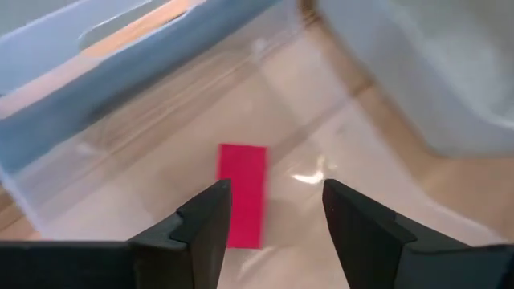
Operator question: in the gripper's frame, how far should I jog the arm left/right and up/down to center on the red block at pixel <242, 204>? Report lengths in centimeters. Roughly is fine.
Left by 2 cm and down by 3 cm
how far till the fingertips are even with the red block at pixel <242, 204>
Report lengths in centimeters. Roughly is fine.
4 cm
